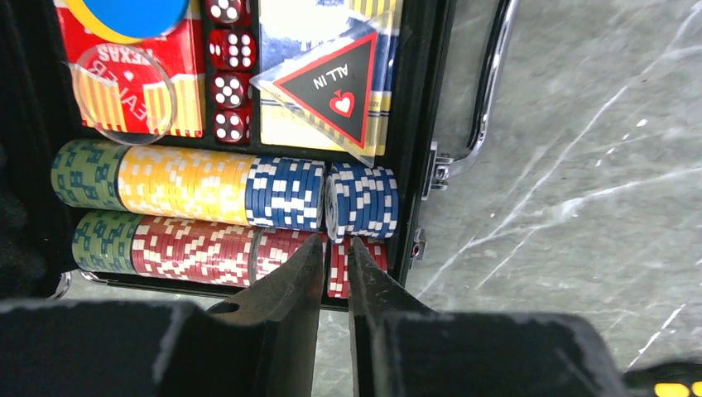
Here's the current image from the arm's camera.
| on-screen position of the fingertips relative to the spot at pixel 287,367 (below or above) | above |
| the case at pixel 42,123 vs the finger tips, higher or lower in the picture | higher |
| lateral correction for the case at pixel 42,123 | left |
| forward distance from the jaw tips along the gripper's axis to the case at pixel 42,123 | 6.0 centimetres |
